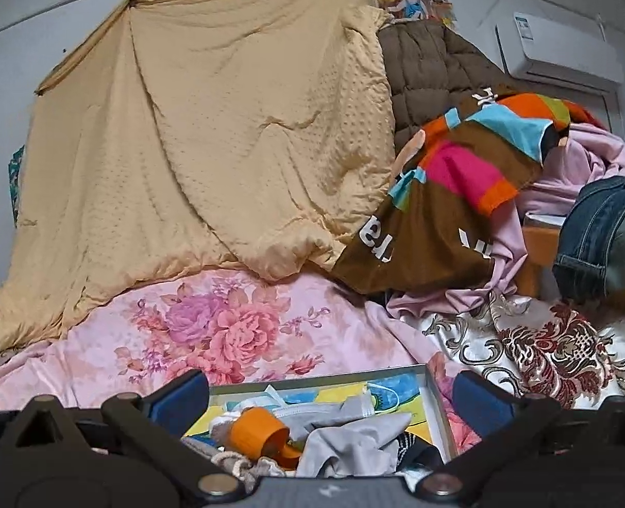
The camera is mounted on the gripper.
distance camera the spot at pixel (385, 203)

The spot at pixel (385, 203) lies at roughly 75.0 centimetres from the camera.

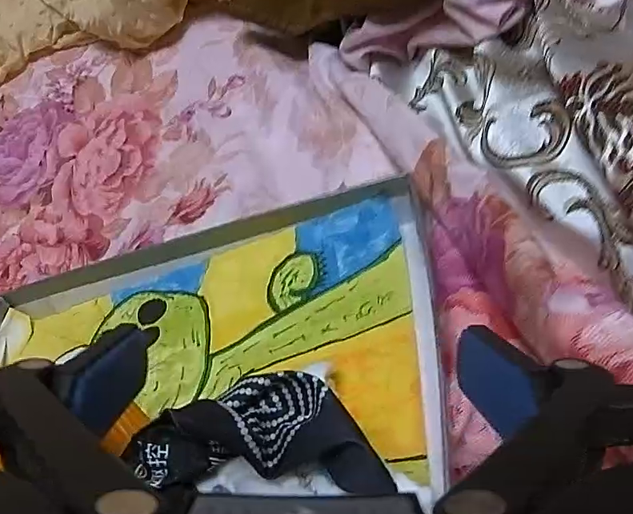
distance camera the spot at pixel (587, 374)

The spot at pixel (587, 374) lies at roughly 9.2 centimetres from the camera.

